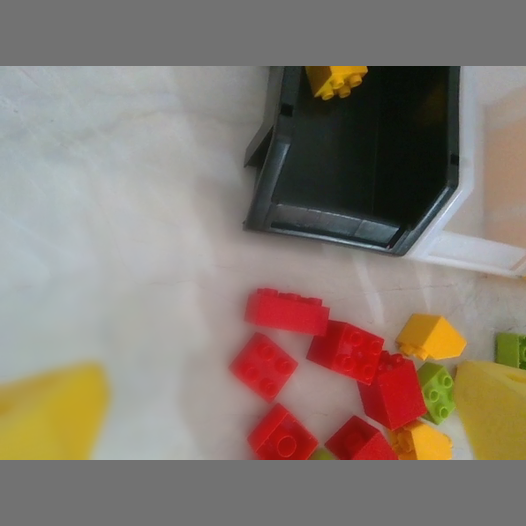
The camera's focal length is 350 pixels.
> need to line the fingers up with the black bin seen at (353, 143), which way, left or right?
right
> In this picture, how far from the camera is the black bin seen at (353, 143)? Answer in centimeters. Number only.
28.3
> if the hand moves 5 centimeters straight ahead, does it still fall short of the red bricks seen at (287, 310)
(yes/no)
Yes.
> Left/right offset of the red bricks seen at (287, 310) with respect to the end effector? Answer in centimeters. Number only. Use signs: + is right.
0.6
